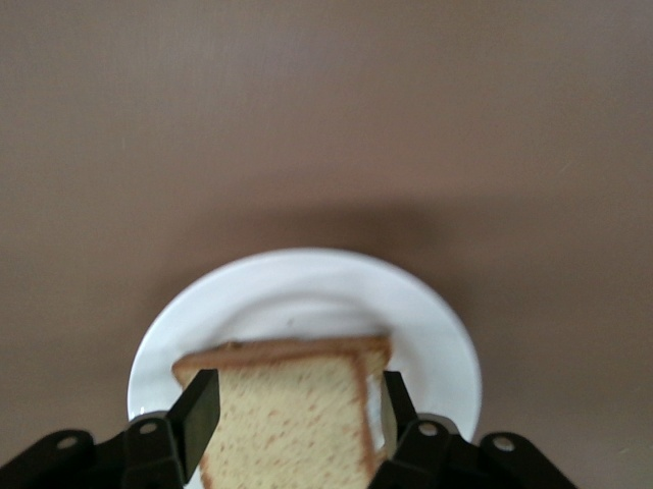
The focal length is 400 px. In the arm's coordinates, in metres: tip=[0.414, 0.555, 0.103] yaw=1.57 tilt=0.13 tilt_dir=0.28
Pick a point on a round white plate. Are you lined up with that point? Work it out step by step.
Round white plate: pixel (306, 290)
Where the gripper would land: (305, 302)
Gap right in the picture ≈ 0.001 m
Gap up in the picture ≈ 0.010 m
Picture right, in the arm's axes = (cos(yaw), sin(yaw)) = (cos(1.57), sin(1.57)) = (0.001, 1.000)
Picture up, in the arm's axes = (-sin(yaw), cos(yaw)) = (-1.000, 0.001)
Move = gap right × picture right + gap up × picture up = 0.001 × (0.001, 1.000) + 0.010 × (-1.000, 0.001) = (-0.010, 0.001) m
Target = tip + move = (0.414, 0.555) + (-0.010, 0.001) = (0.404, 0.556) m
Length of the move = √((-0.010)² + 0.001²) = 0.010 m
Lined up (within 0.02 m)? 0.010 < 0.02, so yes
